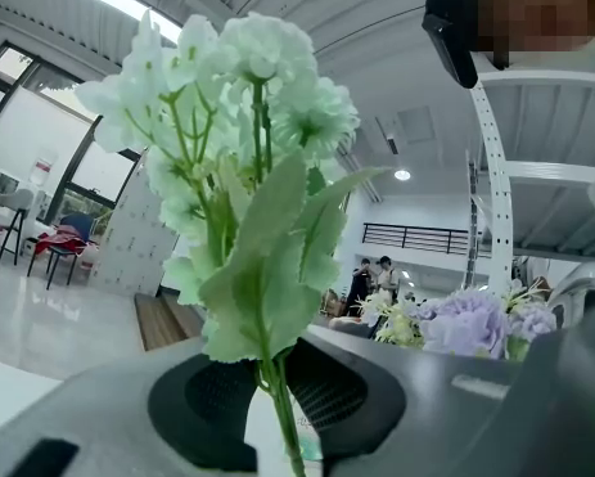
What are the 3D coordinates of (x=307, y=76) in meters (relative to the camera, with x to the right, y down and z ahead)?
(0.007, -0.074, 0.075)

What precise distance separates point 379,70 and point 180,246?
302.5 cm

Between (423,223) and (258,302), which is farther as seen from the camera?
(423,223)

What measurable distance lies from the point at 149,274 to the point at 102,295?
2.092 ft

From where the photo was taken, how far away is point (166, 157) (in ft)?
0.252

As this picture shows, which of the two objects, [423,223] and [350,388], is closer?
[350,388]

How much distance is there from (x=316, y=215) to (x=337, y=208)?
0.010 meters

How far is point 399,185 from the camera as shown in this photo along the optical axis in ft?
18.782

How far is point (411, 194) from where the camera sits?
585.5 centimetres

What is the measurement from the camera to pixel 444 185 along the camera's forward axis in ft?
16.360

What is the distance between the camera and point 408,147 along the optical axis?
4.528 meters

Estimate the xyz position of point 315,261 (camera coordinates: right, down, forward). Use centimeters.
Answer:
(0.8, 1.0, 8.8)

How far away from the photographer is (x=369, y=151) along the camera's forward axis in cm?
494.5

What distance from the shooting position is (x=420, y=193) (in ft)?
18.443

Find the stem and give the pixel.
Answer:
(285, 423)

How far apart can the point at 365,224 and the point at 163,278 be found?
19.239 feet

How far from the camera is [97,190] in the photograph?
181.5cm

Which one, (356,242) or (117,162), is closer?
(117,162)
